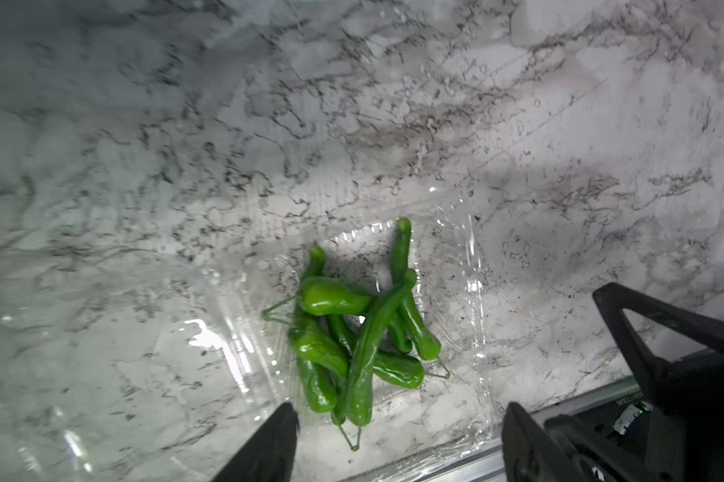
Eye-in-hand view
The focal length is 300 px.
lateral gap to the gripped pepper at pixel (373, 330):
1cm left
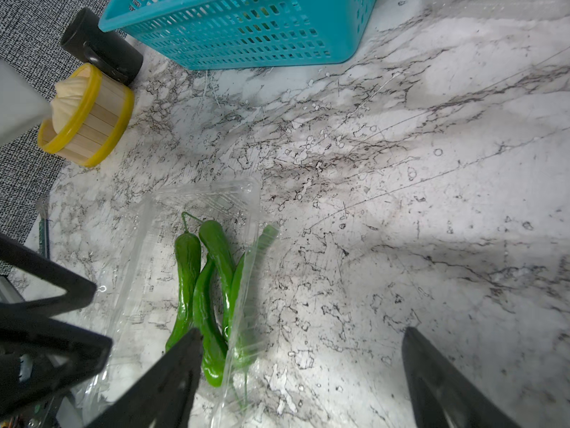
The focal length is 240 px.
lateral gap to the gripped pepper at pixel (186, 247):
11cm left
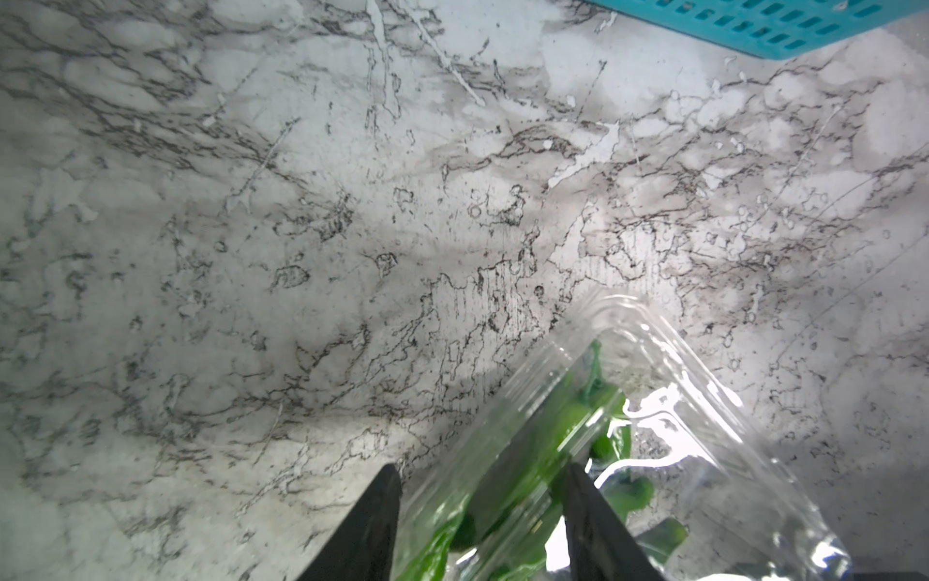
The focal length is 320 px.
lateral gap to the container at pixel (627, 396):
8cm right
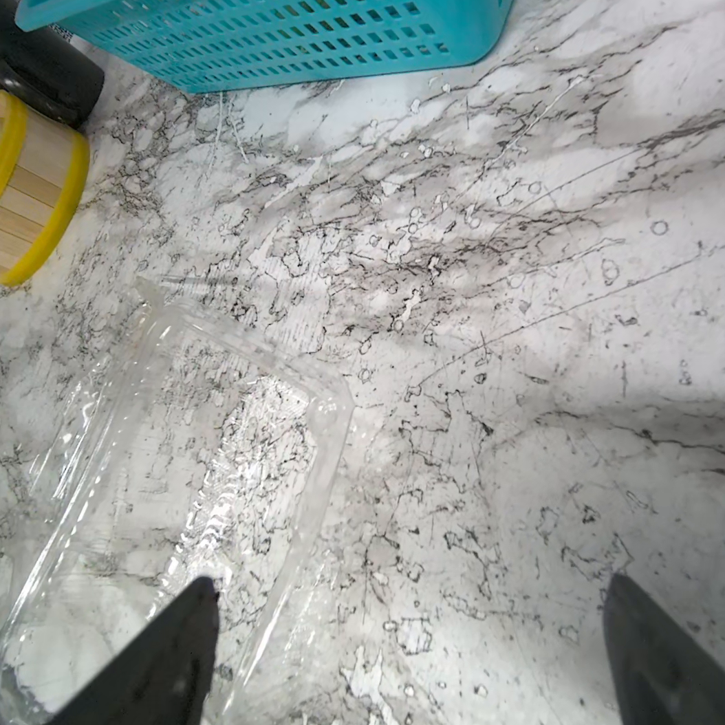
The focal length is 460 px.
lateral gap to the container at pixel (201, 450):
12cm left
